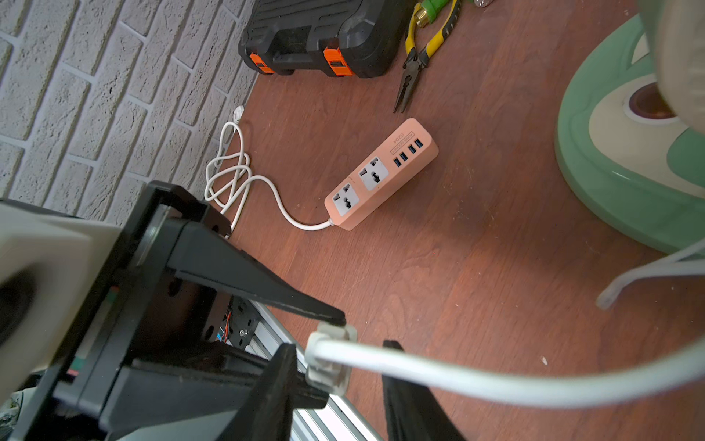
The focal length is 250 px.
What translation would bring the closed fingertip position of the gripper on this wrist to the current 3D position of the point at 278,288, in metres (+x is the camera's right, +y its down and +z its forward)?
(-0.028, -0.022, 0.011)

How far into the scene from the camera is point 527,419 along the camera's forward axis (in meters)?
0.214

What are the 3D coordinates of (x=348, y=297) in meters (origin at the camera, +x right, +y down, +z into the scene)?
(0.009, 0.101, 0.337)

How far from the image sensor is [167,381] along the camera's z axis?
0.097 meters

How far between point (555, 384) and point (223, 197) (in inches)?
24.13

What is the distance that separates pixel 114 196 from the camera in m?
0.511

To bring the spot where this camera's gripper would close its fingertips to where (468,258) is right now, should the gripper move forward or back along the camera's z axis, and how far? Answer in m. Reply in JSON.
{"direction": "forward", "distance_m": 0.170}

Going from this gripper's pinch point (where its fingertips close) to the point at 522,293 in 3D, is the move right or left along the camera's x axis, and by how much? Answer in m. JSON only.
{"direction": "right", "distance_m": 0.171}

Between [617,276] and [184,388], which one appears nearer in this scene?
[184,388]

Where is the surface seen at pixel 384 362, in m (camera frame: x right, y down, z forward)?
(0.013, 0.041, 0.075)

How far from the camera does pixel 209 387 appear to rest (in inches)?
3.90

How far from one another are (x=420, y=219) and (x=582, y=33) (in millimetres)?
234

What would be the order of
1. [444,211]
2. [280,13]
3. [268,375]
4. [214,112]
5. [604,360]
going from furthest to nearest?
1. [214,112]
2. [280,13]
3. [444,211]
4. [604,360]
5. [268,375]

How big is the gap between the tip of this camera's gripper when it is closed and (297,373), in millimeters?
24

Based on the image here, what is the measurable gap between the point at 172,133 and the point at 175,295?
0.568m

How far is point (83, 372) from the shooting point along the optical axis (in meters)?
0.097

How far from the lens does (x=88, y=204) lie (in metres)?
0.487

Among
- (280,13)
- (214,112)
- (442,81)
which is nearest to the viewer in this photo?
(442,81)

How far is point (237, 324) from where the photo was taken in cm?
42.4

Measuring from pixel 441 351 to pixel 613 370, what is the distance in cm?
12.9

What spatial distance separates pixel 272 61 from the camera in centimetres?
47.6

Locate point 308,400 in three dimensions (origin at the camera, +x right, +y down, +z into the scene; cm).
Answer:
(-1.4, 6.9, 10.1)

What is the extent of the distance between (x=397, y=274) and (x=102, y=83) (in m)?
0.606

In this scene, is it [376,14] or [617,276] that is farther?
[376,14]

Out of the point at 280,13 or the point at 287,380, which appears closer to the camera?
the point at 287,380

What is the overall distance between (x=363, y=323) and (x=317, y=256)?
11.7 centimetres

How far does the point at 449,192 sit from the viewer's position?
0.291 m
